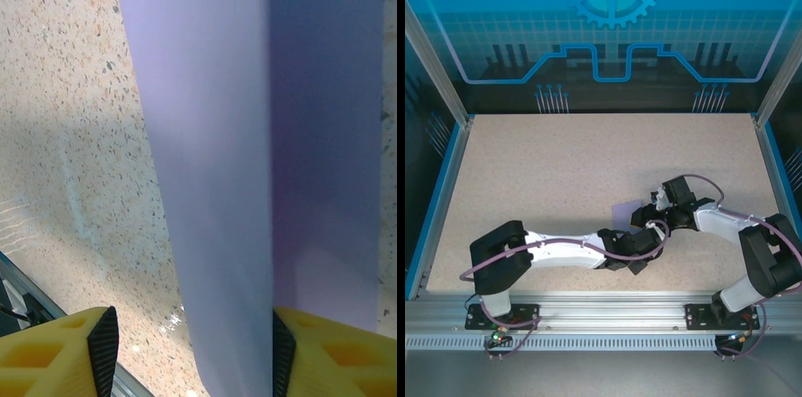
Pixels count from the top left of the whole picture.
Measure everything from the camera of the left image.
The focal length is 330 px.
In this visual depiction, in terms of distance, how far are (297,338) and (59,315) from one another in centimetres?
41.4

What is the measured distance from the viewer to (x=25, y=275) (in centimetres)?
51.7

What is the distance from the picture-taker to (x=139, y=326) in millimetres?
243

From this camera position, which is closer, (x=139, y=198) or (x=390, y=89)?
(x=390, y=89)

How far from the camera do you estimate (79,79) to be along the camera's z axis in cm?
18.8

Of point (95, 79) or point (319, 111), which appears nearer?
point (319, 111)

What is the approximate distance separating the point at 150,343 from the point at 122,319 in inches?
1.40

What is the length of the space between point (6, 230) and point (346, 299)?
50.8 centimetres

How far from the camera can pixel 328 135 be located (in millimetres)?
98

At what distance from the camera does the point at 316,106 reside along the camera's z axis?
98 mm

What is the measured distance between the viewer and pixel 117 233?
0.715ft

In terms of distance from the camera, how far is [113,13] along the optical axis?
0.484 feet

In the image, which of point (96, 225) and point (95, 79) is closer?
point (95, 79)

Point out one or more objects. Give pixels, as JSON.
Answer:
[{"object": "paper", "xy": [249, 165]}]

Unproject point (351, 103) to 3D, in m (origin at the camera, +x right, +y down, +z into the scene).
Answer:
(0.042, -0.026, 0.091)

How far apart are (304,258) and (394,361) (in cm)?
5.6

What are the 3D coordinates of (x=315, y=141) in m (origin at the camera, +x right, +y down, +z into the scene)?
(0.036, -0.018, 0.101)

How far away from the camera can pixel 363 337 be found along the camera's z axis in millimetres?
71
